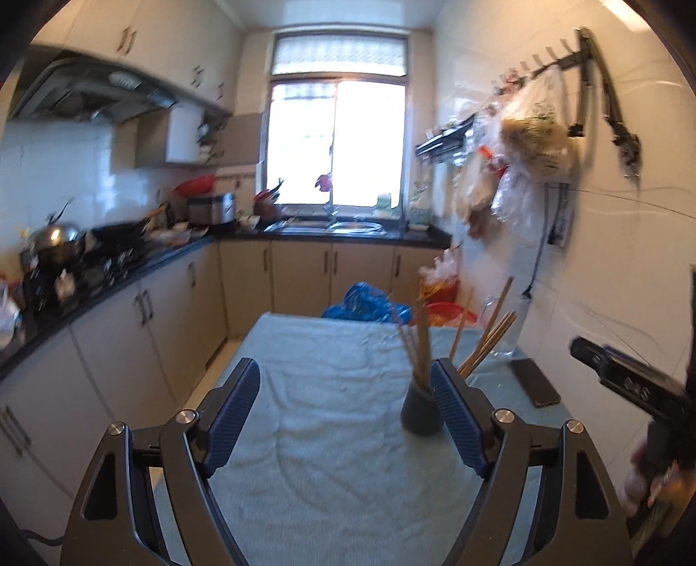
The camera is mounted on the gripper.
- As seen in the photo, which lies farther from the camera: the point at (494, 387) or the point at (269, 510)?
1: the point at (494, 387)
2: the point at (269, 510)
- 1
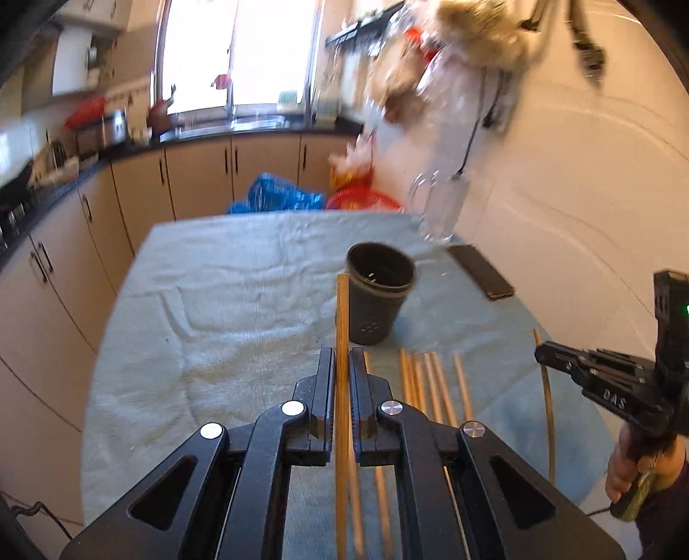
- As seen in the photo, which lies farther from the camera: the point at (117, 321) or the point at (401, 452)?
1: the point at (117, 321)
2: the point at (401, 452)
- 1
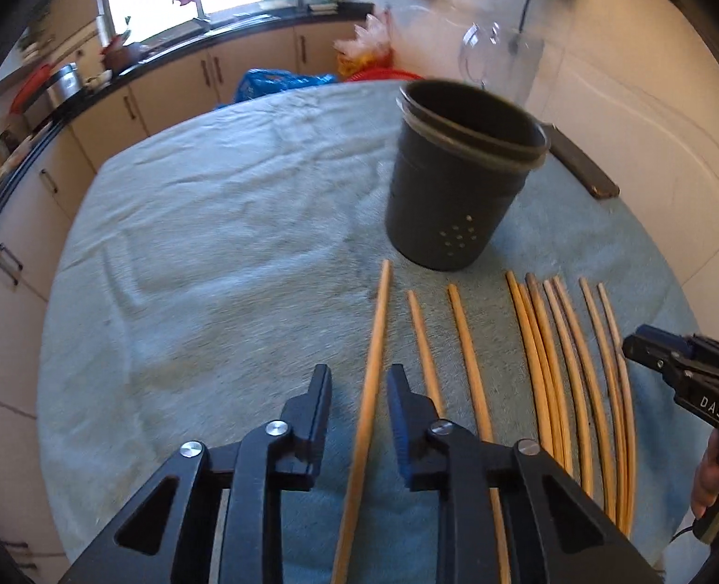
- As seen in the photo, which lies farther from the camera: the point at (536, 392) or the point at (243, 283)?
1: the point at (536, 392)
2: the point at (243, 283)
- 2
